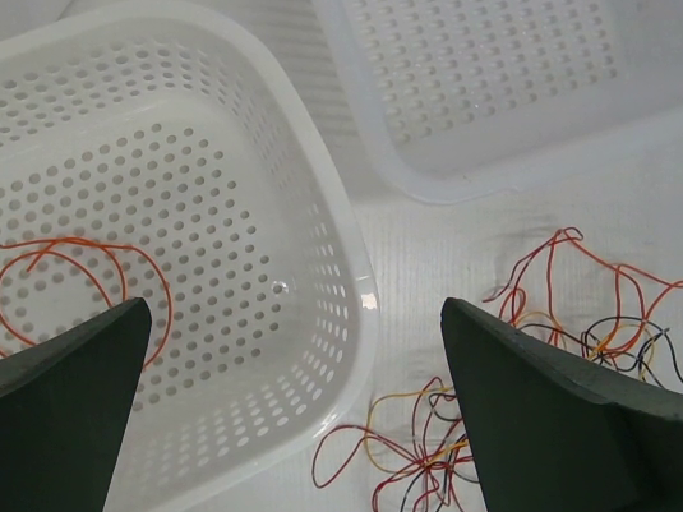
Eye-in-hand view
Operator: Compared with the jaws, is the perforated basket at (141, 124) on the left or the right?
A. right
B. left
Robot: B.
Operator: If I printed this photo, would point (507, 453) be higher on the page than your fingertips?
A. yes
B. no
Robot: B.
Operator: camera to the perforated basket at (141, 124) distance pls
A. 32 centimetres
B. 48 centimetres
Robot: A.
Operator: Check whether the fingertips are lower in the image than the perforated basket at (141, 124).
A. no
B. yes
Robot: B.
